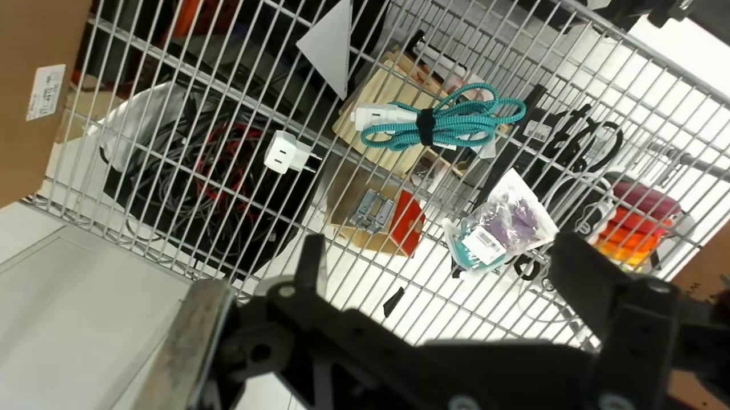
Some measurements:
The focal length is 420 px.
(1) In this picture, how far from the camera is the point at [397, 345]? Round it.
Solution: approx. 3 inches
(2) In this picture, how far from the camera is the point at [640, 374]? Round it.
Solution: approx. 3 inches
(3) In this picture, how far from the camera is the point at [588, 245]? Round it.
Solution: approx. 6 inches
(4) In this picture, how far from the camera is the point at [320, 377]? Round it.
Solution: approx. 4 inches
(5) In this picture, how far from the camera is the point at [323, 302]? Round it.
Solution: approx. 4 inches
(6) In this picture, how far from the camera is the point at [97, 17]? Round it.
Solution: approx. 19 inches
